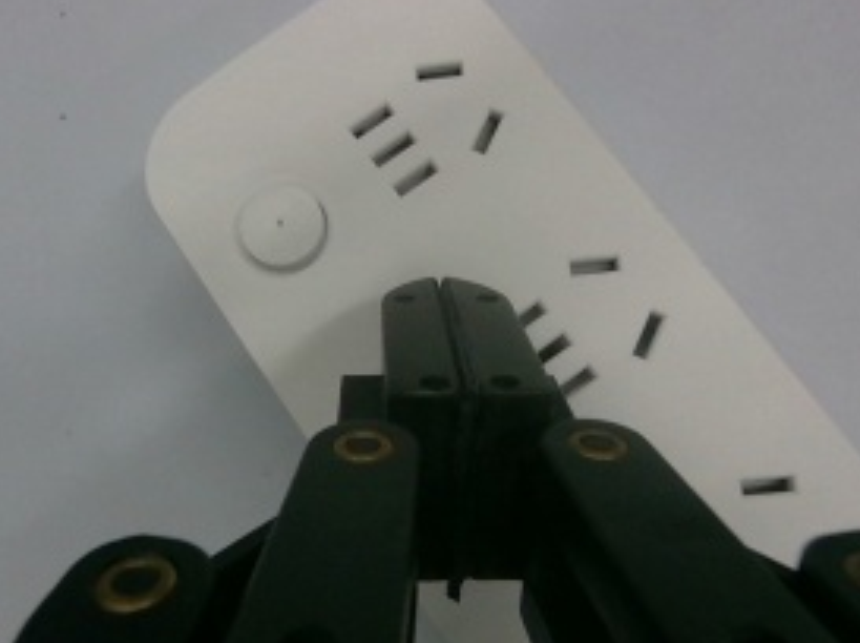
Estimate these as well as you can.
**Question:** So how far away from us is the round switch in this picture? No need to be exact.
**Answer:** I'd estimate 0.11 m.

